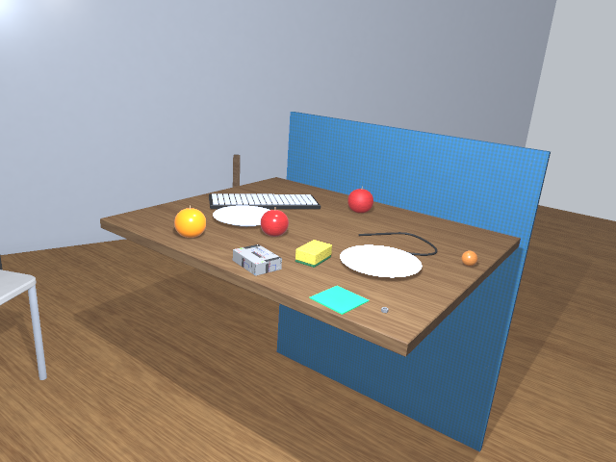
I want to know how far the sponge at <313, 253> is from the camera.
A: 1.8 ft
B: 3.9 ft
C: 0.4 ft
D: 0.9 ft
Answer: B
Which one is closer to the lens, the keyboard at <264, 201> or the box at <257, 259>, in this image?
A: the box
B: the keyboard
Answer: A
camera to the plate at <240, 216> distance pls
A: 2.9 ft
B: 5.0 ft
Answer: B
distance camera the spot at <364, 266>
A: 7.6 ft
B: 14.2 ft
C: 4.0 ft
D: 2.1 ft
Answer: C
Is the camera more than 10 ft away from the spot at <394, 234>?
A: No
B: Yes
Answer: A
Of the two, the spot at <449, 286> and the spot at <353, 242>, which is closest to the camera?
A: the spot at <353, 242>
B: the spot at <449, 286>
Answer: B
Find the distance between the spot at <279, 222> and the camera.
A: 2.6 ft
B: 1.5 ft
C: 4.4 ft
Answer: C
